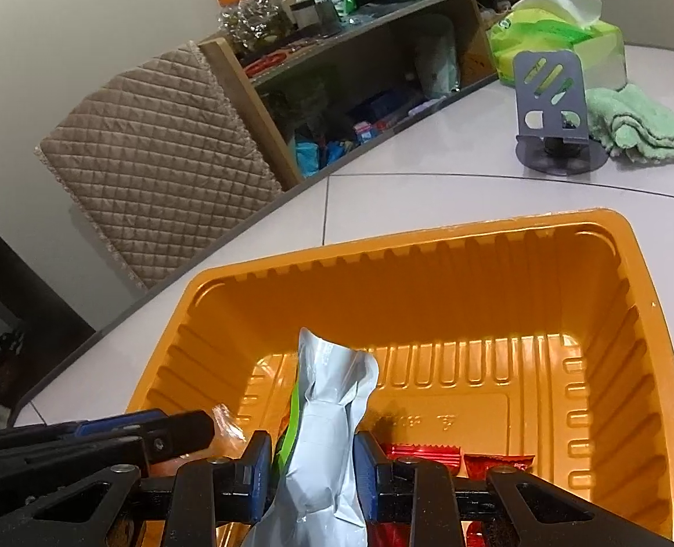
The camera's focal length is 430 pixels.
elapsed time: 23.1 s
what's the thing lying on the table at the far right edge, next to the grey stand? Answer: It's a crumpled, fuzzy green cloth.
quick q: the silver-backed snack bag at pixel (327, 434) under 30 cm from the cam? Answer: Yep
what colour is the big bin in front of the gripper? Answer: The bin is orange.
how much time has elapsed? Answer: 23.1 s have elapsed.
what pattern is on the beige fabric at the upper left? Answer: quilted diamond pattern
